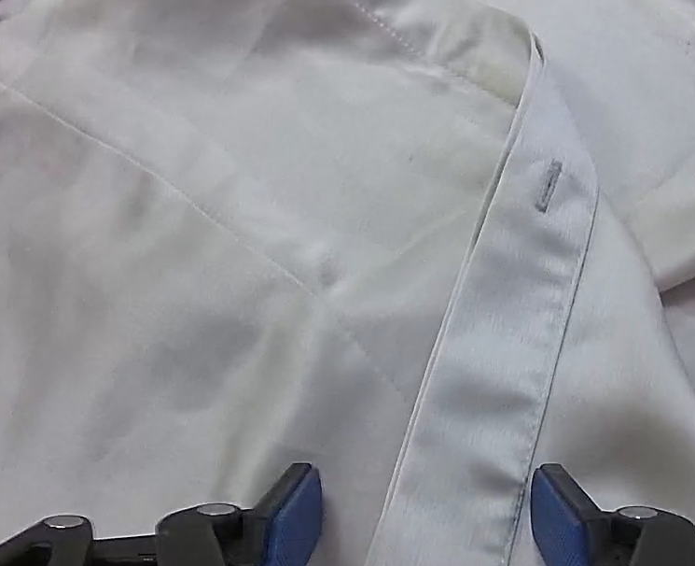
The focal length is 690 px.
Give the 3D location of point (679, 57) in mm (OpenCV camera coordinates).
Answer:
(118, -83, 223)

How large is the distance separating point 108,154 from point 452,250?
0.411 feet

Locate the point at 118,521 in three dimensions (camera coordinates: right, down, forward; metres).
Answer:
(-0.064, 0.064, 0.175)

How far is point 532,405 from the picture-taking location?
6.42 inches

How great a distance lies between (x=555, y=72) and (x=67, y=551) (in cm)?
20.9

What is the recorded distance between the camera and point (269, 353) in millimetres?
186

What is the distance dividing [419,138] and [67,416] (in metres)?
0.136

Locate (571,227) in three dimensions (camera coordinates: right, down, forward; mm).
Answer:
(61, -16, 185)

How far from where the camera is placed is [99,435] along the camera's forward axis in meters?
0.188

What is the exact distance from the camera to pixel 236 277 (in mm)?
197

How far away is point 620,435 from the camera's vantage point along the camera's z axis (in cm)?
15.8

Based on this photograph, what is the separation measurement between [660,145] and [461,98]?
67mm

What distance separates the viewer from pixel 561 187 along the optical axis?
19.1 cm

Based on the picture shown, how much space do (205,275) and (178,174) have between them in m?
0.042

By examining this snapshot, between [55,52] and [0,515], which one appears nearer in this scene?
[0,515]

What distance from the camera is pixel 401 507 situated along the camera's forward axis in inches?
6.10

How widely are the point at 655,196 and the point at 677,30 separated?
8.3cm

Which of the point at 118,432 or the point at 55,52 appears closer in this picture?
the point at 118,432

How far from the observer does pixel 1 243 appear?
0.226 metres

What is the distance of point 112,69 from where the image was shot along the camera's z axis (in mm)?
255
